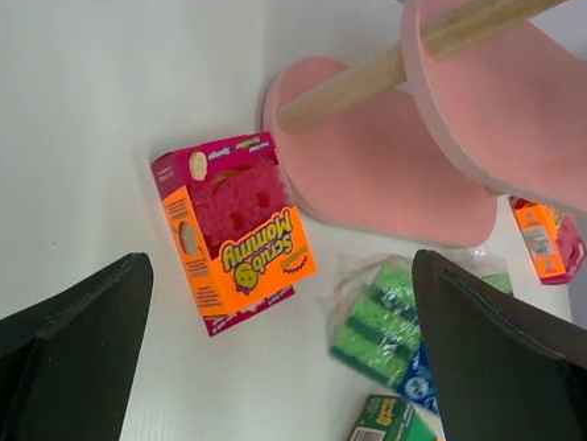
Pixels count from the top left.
measured depth of the magenta pack at (238, 230) (inches):
16.3
the surface at (372, 312) depth from viewpoint (inches):
20.3
spatial distance the surface at (579, 38) to the magenta pack at (238, 230) (inches):
29.4
estimated depth of the surface at (144, 280) (inches):
5.7
the surface at (402, 196) distance from viewpoint (inches):
23.1
